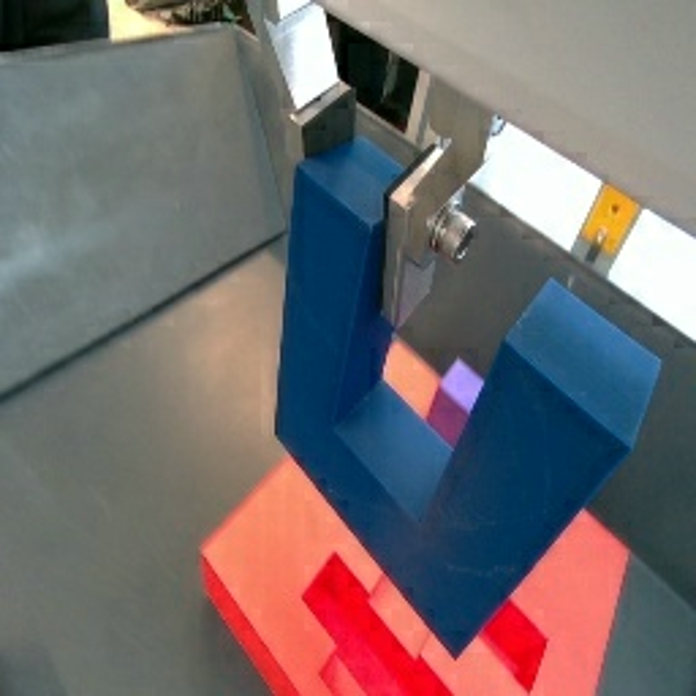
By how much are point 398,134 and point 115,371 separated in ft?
1.122

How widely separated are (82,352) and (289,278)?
35.6 centimetres

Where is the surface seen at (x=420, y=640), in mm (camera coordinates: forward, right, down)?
(279, 53, 146)

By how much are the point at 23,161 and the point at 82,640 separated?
32.3 cm

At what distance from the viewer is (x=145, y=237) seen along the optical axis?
45.5 cm

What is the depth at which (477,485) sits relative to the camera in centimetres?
11.9

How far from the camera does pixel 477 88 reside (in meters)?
0.073

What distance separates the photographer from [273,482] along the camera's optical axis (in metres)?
0.313

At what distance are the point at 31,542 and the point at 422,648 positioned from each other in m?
0.289

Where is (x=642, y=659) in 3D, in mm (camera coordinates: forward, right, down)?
(343, 247, 191)

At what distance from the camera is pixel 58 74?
418 mm

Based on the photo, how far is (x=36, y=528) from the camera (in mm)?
319

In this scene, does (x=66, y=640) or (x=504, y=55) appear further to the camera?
(x=66, y=640)

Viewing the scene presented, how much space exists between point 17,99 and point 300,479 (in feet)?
1.237

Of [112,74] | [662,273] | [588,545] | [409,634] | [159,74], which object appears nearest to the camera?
[409,634]

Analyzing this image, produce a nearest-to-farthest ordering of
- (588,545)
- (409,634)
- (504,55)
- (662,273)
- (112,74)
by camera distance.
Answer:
(504,55) → (409,634) → (588,545) → (662,273) → (112,74)

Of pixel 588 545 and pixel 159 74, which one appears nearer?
pixel 588 545

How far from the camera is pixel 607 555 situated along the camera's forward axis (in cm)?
32.6

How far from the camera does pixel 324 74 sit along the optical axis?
0.424 ft

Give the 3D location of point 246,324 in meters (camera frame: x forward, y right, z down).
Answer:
(0.472, -0.105, -0.019)

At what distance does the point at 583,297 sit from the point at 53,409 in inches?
19.02

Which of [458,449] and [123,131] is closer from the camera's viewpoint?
[458,449]

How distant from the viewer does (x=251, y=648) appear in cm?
28.3
